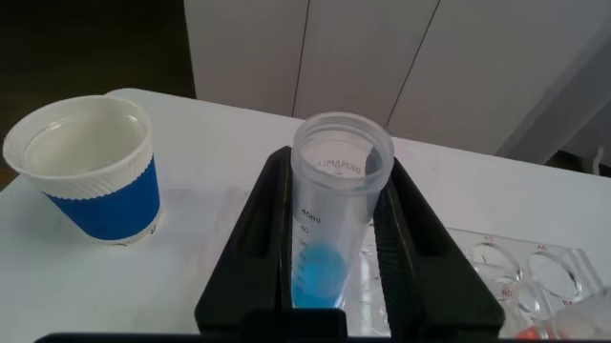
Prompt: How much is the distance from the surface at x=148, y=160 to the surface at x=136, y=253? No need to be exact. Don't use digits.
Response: Eight centimetres

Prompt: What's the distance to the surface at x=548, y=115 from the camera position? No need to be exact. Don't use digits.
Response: One hundred six centimetres

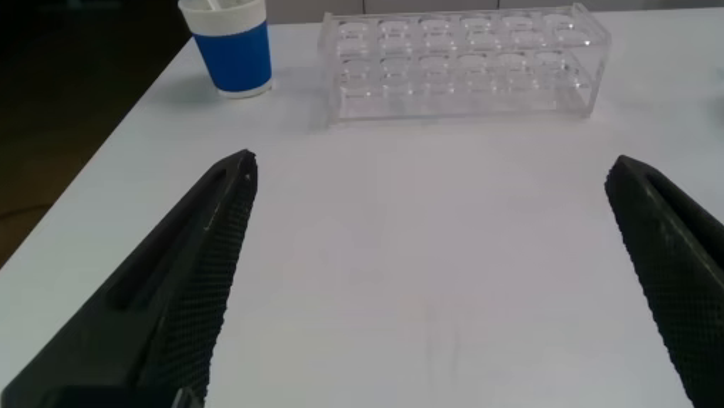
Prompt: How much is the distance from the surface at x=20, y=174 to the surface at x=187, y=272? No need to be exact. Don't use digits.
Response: Two hundred nine centimetres

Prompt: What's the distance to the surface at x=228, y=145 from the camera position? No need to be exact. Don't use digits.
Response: Forty centimetres

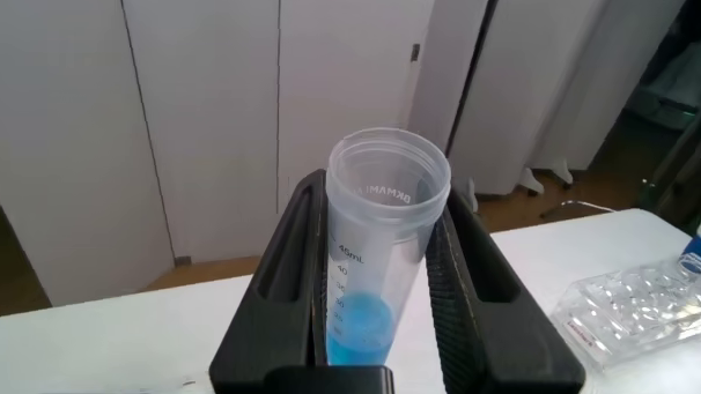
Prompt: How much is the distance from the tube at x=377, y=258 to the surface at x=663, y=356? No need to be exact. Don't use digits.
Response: Fifty-eight centimetres

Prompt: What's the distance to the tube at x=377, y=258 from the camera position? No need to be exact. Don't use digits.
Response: Eleven centimetres

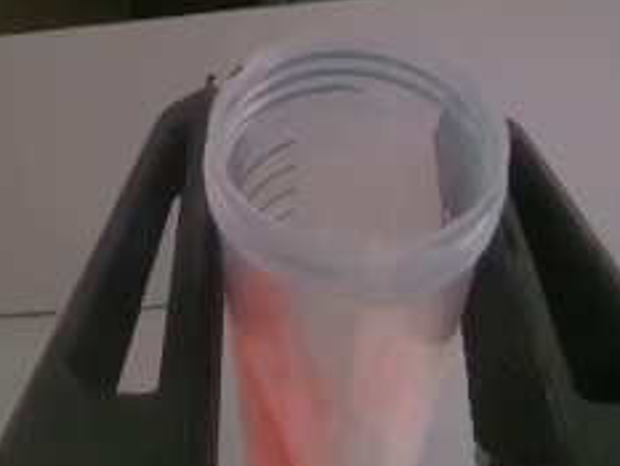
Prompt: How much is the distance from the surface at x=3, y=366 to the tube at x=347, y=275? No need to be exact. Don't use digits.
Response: One hundred twenty-one centimetres

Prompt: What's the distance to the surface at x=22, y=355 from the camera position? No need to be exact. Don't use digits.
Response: One hundred twenty-two centimetres

